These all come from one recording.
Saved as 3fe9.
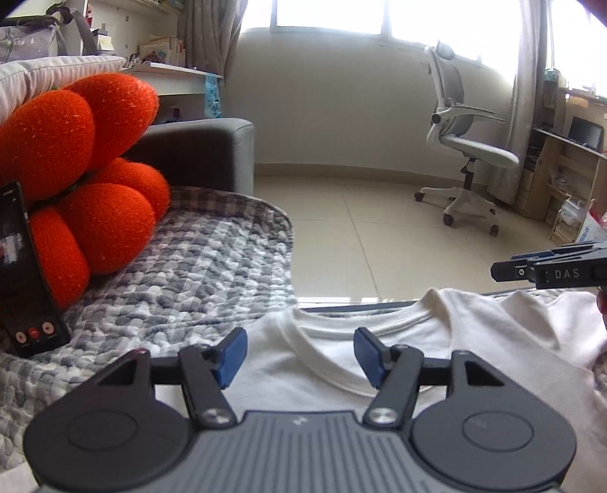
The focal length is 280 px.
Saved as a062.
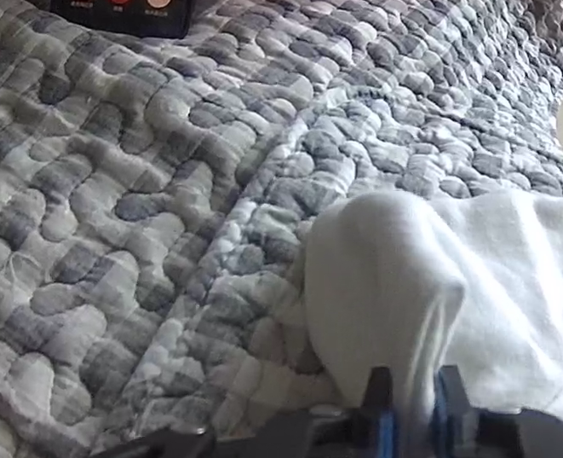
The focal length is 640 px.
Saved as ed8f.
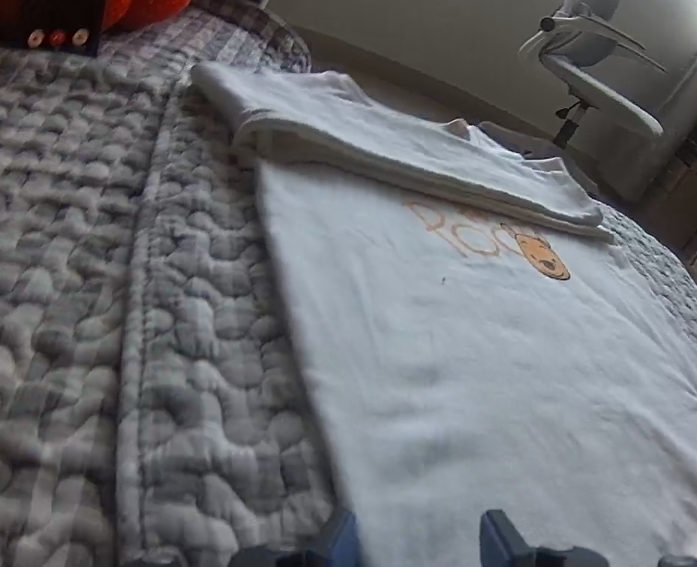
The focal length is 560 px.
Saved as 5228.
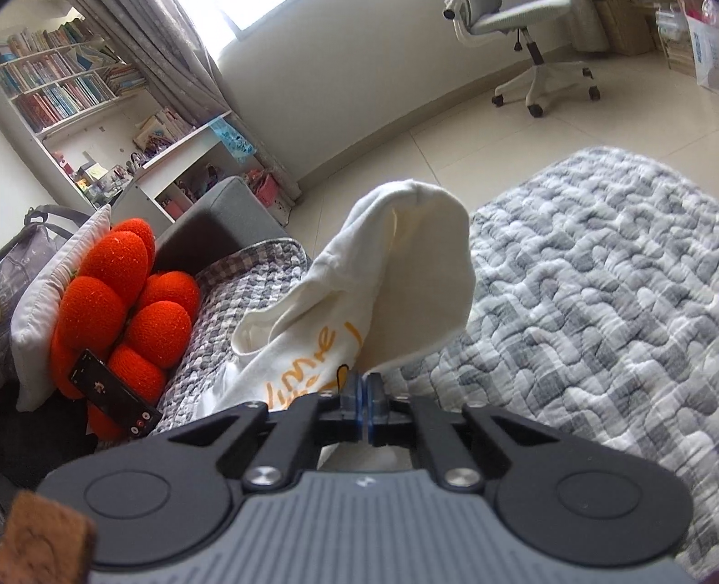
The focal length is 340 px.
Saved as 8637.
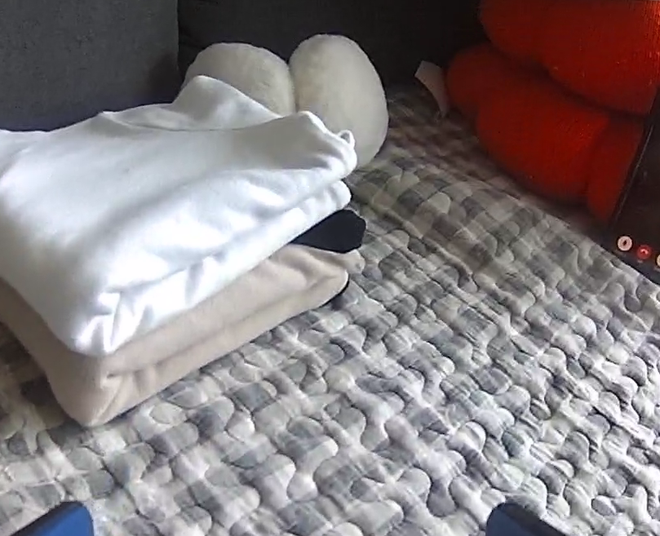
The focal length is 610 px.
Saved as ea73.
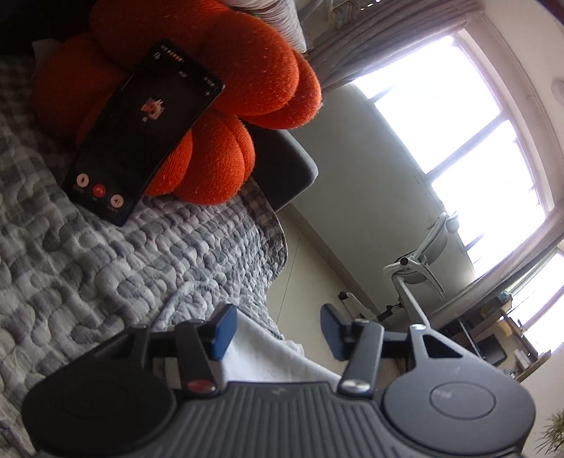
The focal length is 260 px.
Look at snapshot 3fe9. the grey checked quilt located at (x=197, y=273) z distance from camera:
31cm.
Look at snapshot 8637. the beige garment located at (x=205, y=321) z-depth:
30cm.
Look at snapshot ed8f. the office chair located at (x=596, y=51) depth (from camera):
184cm.
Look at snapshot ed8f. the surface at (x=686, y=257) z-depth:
230cm.
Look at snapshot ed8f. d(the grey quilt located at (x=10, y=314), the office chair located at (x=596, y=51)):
214cm.
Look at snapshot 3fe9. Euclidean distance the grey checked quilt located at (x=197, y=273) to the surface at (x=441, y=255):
110cm.
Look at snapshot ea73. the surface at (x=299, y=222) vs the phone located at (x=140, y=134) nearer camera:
The phone located at (x=140, y=134).
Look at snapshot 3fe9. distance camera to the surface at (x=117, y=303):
25cm.
